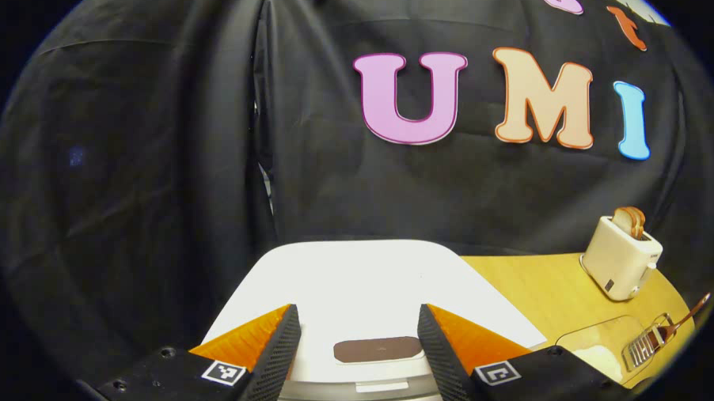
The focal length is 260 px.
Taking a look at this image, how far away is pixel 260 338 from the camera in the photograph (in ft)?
0.329

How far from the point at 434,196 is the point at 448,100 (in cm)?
30.1

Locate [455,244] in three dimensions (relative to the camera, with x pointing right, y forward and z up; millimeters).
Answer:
(294, 706, -151)

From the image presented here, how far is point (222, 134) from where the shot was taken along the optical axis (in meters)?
0.560

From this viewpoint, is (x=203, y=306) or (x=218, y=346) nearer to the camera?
(x=218, y=346)

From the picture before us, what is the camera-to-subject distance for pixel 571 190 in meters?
0.545

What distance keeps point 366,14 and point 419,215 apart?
0.709 m

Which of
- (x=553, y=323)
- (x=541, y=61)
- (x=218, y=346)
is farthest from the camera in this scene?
(x=541, y=61)

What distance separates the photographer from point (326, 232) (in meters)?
0.746

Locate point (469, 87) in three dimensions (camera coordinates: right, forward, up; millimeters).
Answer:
(290, 552, 335)

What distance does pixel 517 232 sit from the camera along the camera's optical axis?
0.645 meters

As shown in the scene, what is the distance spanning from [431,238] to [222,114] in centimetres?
69.6

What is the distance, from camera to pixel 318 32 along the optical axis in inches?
23.85

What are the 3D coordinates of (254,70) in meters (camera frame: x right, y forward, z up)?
(-0.296, 0.597, 0.424)

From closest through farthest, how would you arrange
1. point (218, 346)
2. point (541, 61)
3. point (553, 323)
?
point (218, 346) < point (553, 323) < point (541, 61)

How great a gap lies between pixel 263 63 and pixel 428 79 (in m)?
0.467

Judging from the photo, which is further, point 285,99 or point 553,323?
point 285,99

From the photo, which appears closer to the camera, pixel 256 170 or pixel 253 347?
pixel 253 347

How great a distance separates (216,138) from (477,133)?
670 mm

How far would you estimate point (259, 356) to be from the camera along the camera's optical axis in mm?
84

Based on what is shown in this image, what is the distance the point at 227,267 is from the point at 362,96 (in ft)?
2.169

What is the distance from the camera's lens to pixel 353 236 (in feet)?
2.430

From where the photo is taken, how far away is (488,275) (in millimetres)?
524
